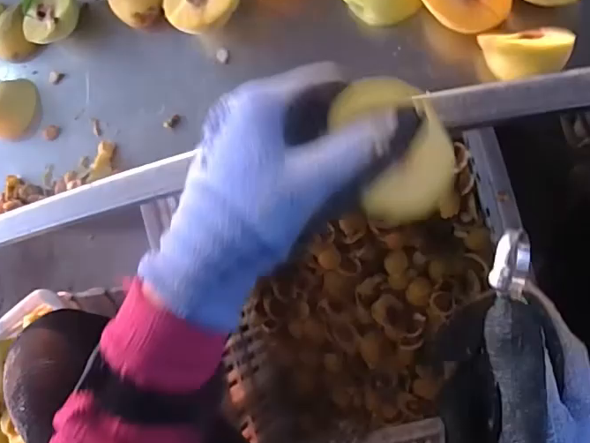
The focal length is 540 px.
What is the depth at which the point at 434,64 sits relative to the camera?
0.352 meters

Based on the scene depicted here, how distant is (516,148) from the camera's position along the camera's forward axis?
617mm

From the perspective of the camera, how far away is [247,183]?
22.6cm

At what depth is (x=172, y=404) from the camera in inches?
10.14

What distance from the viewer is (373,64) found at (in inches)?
14.26

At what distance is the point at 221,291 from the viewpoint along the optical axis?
229 mm

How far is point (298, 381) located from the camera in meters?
0.710

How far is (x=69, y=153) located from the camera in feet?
1.422

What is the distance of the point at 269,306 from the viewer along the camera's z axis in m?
0.695
